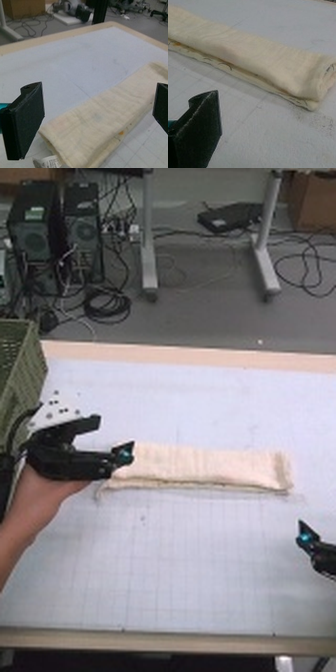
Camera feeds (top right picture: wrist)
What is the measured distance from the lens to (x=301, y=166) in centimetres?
15.4

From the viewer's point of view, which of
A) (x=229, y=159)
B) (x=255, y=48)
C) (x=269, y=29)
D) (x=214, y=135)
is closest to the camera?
(x=214, y=135)

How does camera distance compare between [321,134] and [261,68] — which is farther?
[261,68]

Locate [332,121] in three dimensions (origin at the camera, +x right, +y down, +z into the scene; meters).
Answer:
(0.075, 0.035, 0.185)

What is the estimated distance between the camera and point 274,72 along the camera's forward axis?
21.3cm

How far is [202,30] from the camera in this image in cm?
28.8

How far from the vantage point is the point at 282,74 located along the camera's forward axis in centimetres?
21.2

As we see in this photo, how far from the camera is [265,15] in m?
0.373

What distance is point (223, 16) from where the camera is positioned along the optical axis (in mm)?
373

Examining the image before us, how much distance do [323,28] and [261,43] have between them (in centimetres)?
13.4

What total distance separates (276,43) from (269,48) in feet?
0.043

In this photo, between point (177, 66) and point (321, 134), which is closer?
point (321, 134)

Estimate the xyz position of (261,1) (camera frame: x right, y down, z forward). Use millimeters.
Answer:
(20, -167, 429)

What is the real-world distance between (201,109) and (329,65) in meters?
0.158

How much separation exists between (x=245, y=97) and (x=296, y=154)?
0.080 meters

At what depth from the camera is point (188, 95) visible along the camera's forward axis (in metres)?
0.223

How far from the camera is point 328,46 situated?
0.286 meters

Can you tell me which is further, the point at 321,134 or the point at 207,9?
the point at 207,9

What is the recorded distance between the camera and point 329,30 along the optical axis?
323 millimetres

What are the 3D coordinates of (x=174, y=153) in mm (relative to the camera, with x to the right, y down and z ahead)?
(-23, 21, 64)

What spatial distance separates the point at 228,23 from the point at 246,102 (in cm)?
18.8

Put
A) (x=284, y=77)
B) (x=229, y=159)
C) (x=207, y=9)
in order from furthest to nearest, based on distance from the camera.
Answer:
(x=207, y=9) > (x=284, y=77) > (x=229, y=159)

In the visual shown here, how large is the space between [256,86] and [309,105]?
0.208ft
